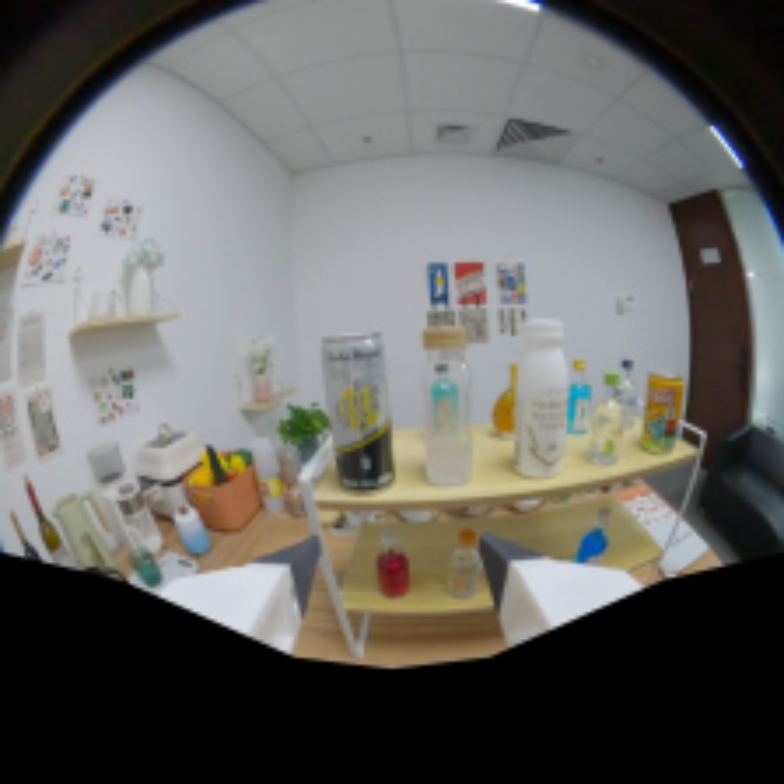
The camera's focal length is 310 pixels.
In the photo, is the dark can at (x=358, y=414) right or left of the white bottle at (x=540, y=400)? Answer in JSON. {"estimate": "left"}
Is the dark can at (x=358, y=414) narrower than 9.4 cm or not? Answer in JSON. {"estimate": true}
